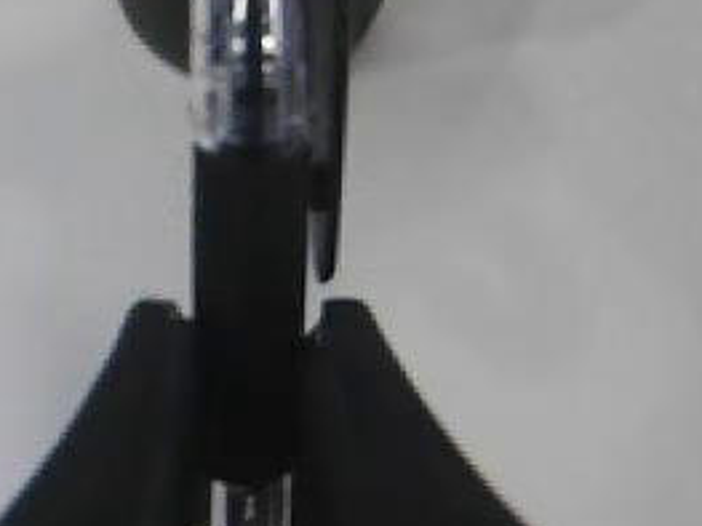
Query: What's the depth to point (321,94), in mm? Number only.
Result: 110
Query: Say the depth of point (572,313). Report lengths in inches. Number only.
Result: 13.7
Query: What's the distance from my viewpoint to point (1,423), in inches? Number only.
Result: 13.0
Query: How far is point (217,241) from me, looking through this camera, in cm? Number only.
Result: 11.1
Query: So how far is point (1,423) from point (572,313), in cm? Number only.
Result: 14.7
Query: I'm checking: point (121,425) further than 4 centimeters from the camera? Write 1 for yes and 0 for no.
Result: 1
